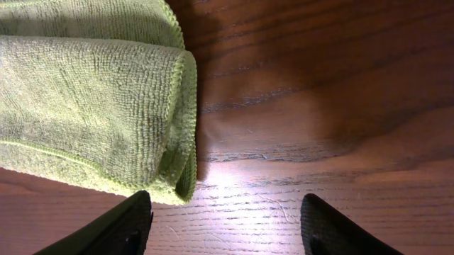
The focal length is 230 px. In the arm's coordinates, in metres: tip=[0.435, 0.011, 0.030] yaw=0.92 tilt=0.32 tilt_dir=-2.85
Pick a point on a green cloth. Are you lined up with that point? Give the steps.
Green cloth: pixel (98, 74)
Where the gripper would land: (243, 170)
Offset right in the picture ≈ -0.063 m
Offset up in the picture ≈ 0.054 m
Picture right, in the arm's axes = (cos(yaw), sin(yaw)) = (cos(0.92), sin(0.92)) = (0.606, 0.796)
Picture up, in the arm's axes = (-sin(yaw), cos(yaw)) = (-0.796, 0.606)
Move = offset right * picture right + offset up * picture up = -0.063 * (0.606, 0.796) + 0.054 * (-0.796, 0.606) = (-0.081, -0.017) m
Target = tip + move = (0.435, 0.011) + (-0.081, -0.017) = (0.354, -0.006) m
Length of the move = sqrt((-0.081)^2 + (-0.017)^2) = 0.083 m
Lined up (within 0.02 m)? 0.083 >= 0.02, so no
